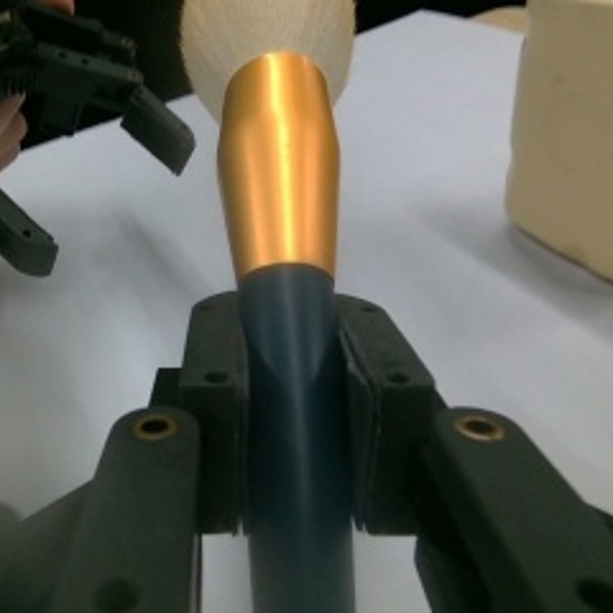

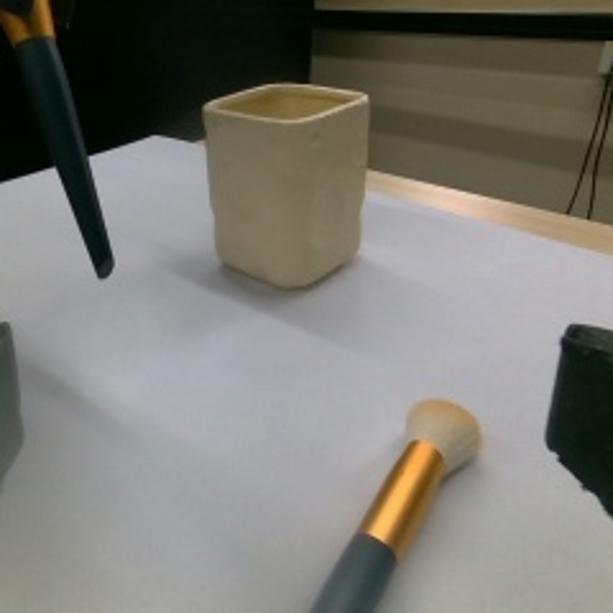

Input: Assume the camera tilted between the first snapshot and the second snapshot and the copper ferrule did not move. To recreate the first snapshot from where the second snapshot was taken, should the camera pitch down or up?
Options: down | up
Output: down
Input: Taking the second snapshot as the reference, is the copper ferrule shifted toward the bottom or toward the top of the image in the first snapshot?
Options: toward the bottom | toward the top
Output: toward the top
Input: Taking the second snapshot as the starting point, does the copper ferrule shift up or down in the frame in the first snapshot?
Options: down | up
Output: up
